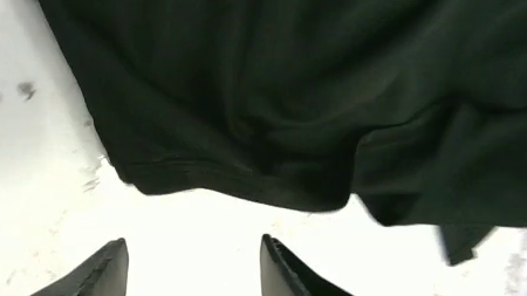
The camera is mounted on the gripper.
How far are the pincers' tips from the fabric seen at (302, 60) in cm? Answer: 10.5 cm
